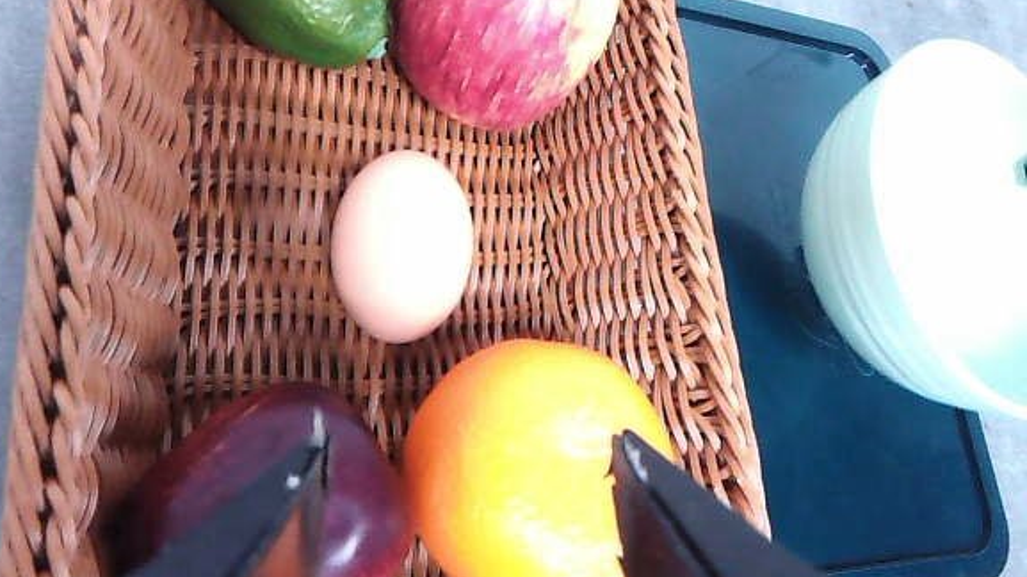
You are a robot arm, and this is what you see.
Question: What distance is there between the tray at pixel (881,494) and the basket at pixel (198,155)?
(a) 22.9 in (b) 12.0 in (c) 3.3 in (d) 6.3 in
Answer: (b) 12.0 in

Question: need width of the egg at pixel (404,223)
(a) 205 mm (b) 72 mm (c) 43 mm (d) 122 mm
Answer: (c) 43 mm

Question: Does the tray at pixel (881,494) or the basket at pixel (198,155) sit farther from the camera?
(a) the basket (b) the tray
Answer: (b) the tray

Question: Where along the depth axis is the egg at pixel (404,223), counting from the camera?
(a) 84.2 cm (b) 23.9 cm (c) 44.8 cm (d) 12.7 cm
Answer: (b) 23.9 cm

